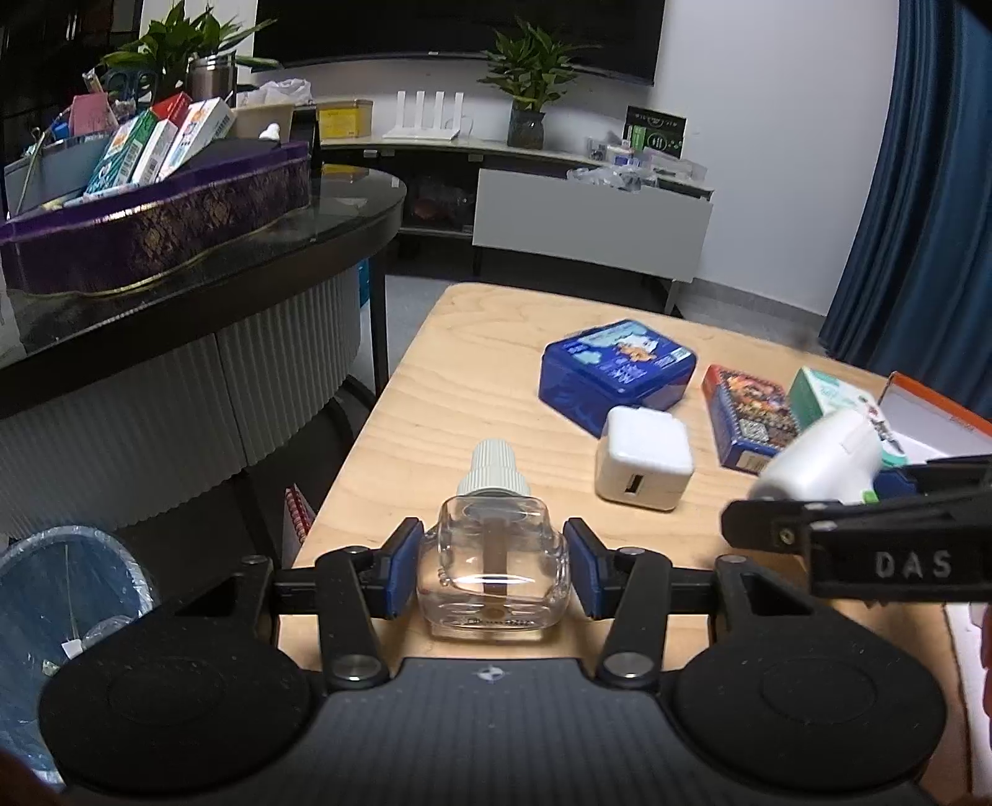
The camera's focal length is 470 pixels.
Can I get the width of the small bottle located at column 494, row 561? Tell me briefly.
Looks like 4.1 centimeters.
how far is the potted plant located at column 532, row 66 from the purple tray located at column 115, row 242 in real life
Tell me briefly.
Straight line: 126.3 centimeters.
